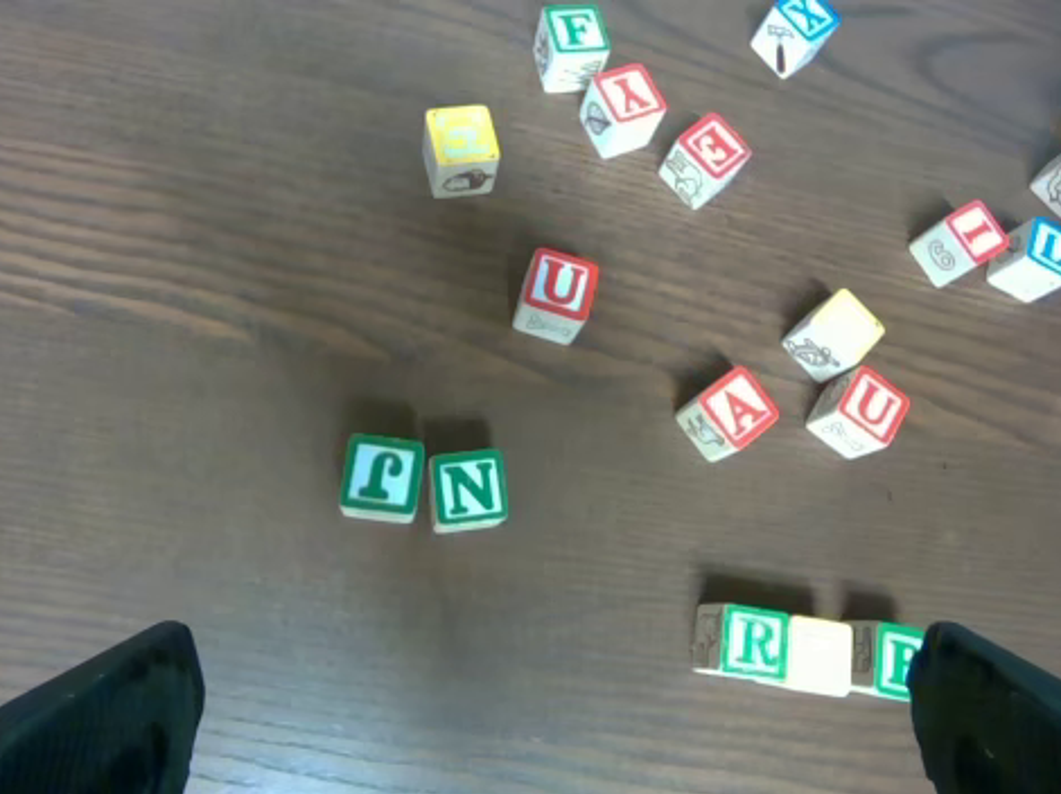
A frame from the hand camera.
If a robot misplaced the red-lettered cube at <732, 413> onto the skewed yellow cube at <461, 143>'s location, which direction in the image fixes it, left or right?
right
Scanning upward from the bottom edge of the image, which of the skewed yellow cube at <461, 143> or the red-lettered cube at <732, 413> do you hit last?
the skewed yellow cube
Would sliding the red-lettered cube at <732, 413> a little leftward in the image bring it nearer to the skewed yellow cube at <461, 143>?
yes
